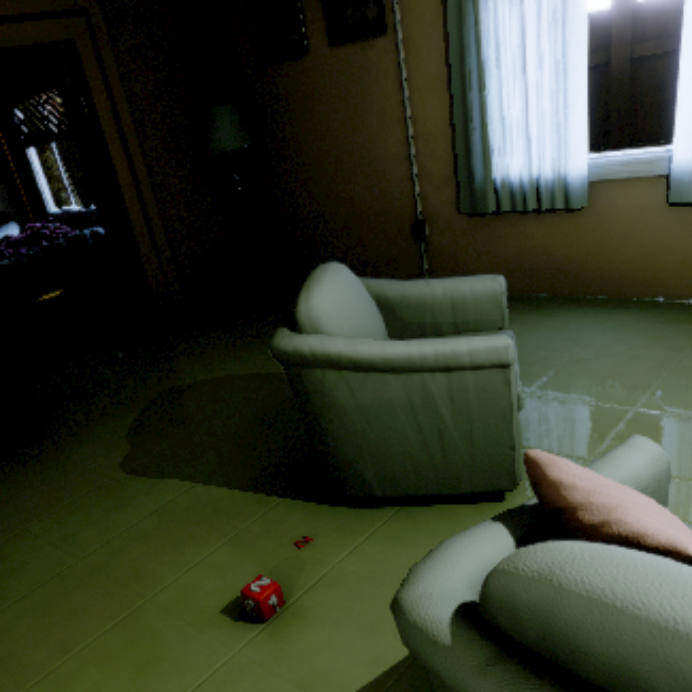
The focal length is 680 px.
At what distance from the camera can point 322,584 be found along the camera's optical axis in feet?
7.48

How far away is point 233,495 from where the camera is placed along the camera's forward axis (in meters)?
2.96

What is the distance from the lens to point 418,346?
7.72 feet

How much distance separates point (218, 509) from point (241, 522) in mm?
177

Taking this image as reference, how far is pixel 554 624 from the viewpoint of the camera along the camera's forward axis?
0.90 metres

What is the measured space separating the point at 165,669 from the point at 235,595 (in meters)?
0.38

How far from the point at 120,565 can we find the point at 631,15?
832 centimetres

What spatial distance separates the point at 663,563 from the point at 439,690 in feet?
1.45

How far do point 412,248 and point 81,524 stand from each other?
328cm

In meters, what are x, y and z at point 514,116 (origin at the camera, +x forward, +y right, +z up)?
(4.46, 0.98, 1.31)

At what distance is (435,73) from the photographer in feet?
15.6

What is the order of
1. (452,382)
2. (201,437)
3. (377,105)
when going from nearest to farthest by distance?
(452,382) < (201,437) < (377,105)

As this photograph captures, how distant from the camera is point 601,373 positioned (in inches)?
138

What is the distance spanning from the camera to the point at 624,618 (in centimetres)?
83

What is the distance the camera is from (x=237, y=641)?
6.78 ft

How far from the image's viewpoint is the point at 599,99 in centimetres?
894

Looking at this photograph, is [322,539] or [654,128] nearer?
[322,539]

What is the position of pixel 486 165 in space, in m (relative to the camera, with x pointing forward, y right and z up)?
(4.66, 0.87, 1.09)

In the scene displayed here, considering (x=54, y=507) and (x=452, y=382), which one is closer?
(x=452, y=382)

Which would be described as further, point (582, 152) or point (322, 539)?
point (582, 152)

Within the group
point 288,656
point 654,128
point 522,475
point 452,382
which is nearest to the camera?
point 288,656

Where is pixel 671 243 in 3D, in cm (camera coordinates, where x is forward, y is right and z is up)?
(418, 183, 53)

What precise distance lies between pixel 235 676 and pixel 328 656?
0.97 feet
